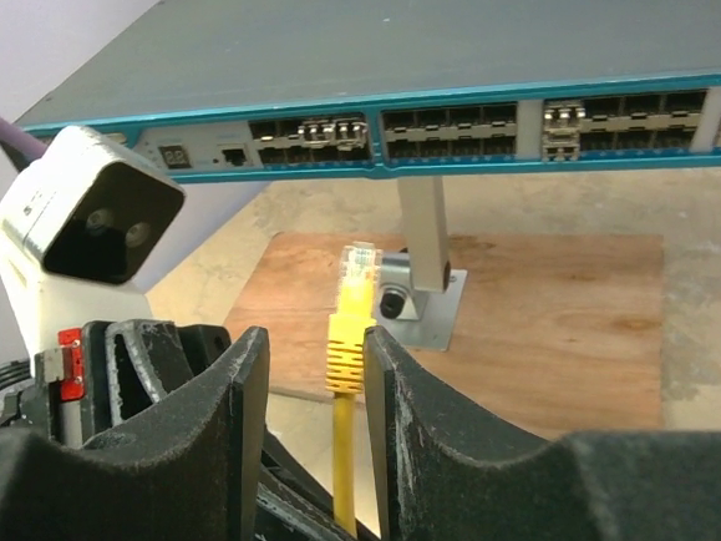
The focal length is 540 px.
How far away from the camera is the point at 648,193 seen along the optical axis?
1.887 feet

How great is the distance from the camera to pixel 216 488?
7.3 centimetres

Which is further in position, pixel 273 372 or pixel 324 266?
pixel 324 266

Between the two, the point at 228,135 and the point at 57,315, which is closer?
the point at 57,315

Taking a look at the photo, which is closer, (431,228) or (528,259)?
(431,228)

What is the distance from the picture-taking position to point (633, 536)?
0.032 metres

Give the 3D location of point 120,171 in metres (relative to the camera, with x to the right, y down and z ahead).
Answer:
(-0.071, -0.029, 0.156)

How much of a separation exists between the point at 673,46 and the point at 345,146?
138mm

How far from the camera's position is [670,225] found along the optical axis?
0.539 metres

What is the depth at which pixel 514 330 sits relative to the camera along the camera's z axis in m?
0.496

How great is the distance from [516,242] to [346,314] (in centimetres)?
44.9

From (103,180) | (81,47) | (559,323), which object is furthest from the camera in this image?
(81,47)

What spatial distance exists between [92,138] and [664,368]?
0.446 m

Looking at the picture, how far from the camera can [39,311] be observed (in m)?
0.148

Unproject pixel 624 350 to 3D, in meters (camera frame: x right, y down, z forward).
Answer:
(0.213, 0.065, 0.452)

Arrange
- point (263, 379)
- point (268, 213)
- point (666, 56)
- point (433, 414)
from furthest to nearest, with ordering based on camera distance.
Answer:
point (268, 213) > point (666, 56) > point (263, 379) > point (433, 414)

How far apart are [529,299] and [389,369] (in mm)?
426

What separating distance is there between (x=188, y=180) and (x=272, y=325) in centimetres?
32.2

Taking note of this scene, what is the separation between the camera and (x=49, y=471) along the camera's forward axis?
0.033 meters

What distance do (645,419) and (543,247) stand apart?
0.198m

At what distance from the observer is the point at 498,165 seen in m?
0.251

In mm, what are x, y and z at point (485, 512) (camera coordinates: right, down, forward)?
(12, 23, 52)

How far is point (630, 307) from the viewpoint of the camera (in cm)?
47.7
